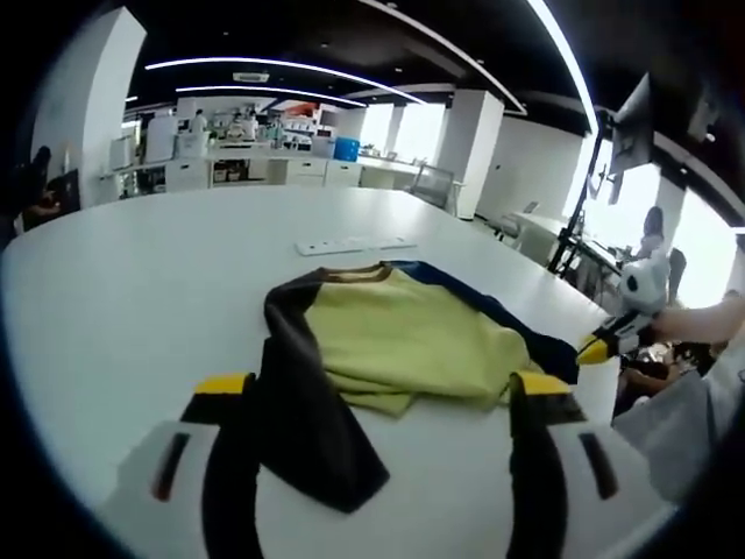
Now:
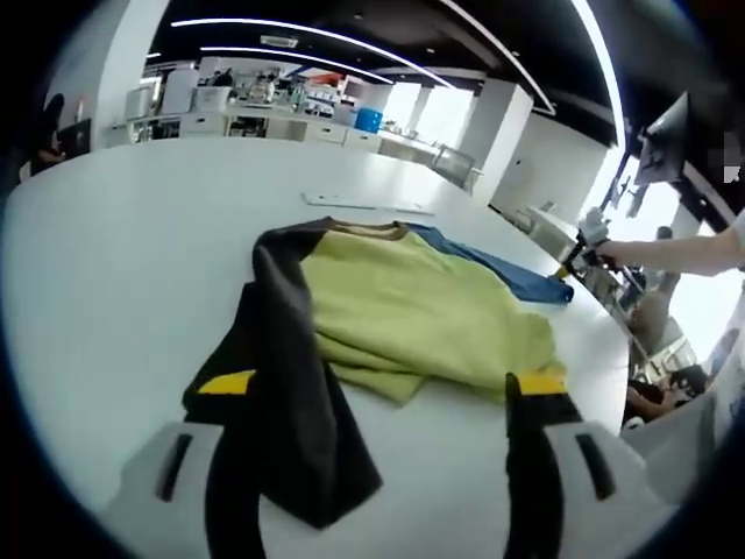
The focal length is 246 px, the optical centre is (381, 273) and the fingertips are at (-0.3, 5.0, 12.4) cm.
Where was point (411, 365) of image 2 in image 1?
[406, 386]
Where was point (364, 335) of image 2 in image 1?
[365, 368]
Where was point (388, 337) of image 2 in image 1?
[384, 367]
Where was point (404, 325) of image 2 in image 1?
[397, 355]
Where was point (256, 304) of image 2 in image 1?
[276, 355]
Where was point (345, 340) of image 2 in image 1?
[349, 374]
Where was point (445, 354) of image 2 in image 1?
[432, 375]
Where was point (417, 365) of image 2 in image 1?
[411, 386]
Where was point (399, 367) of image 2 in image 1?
[395, 389]
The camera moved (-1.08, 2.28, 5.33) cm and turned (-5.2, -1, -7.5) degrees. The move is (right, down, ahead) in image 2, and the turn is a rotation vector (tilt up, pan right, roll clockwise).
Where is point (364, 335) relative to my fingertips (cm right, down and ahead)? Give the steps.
In image 1: (365, 368)
Lens distortion: small
Without the rotation = (365, 368) rotated by (5.2, 1, 7.5) degrees = (359, 341)
Shift in y = 341 − 335 = 6 px, too small to triangulate
Depth ≈ 19.0 cm
Right of the camera = (x − centre x) × depth ÷ focal length = (364 − 381) × 19.0 ÷ 246 = -1.3 cm
Down from the camera = (y − centre y) × depth ÷ focal length = (335 − 273) × 19.0 ÷ 246 = 4.8 cm
Offset = (right, down, depth) − fingertips = (-1.3, 4.8, 19.0) − (-0.3, 5.0, 12.4) = (-1.0, -0.2, 6.6) cm
Between the fingers? no
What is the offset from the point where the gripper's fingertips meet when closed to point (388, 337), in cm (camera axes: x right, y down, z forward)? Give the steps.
In image 1: (384, 367)
Lens distortion: too large to triangulate
Depth ≈ 19.5 cm
Right of the camera = (x − centre x) × depth ÷ focal length = (388 − 381) × 19.5 ÷ 246 = 0.6 cm
Down from the camera = (y − centre y) × depth ÷ focal length = (337 − 273) × 19.5 ÷ 246 = 5.1 cm
Offset = (right, down, depth) − fingertips = (0.6, 5.1, 19.5) − (-0.3, 5.0, 12.4) = (0.9, 0.1, 7.1) cm
Between the fingers? no
